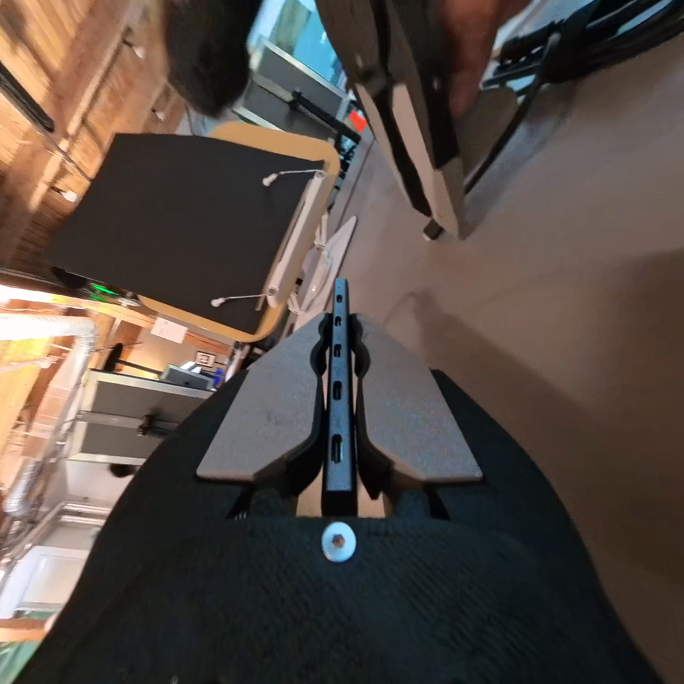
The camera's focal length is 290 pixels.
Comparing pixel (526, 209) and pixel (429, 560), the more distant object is pixel (526, 209).
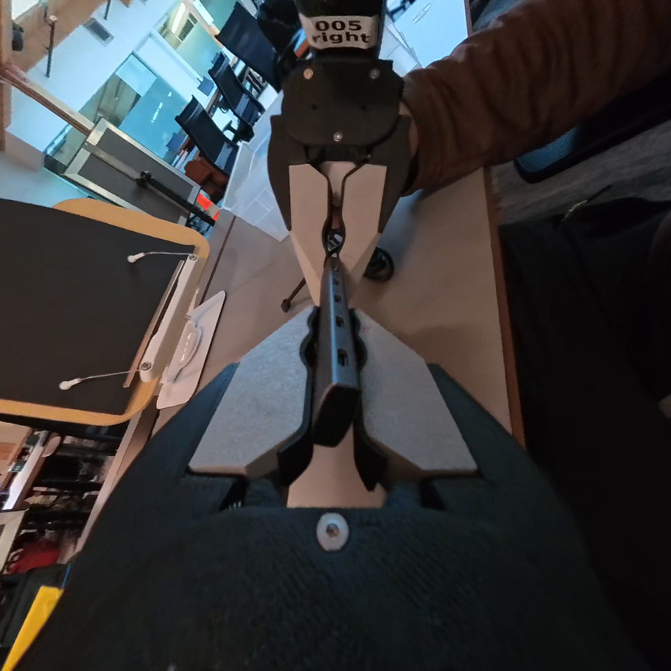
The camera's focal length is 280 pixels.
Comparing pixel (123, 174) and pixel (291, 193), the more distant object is pixel (123, 174).
